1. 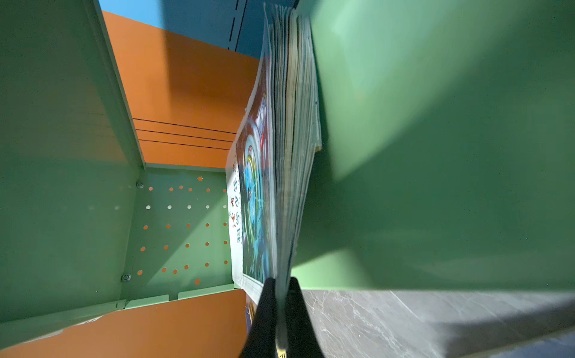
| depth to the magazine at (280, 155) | 0.105 m |
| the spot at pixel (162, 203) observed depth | 0.332 m |
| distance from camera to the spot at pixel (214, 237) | 0.343 m |
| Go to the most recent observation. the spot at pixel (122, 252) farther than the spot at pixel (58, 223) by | 0.126 m |
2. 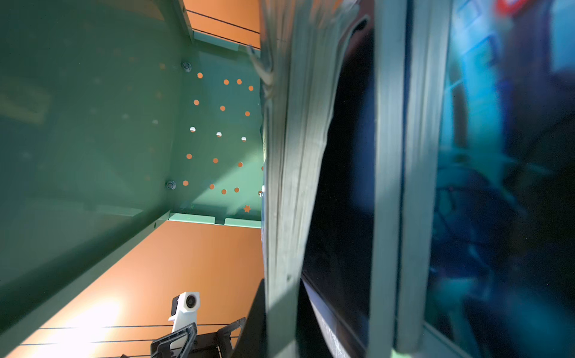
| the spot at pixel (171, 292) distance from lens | 0.632 m |
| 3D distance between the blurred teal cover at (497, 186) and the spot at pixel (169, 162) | 0.264 m |
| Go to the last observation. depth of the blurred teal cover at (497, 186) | 0.056 m |
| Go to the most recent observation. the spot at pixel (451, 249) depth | 0.065 m |
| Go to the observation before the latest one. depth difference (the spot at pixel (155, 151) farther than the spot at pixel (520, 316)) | 0.400 m |
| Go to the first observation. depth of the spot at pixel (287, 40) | 0.125 m |
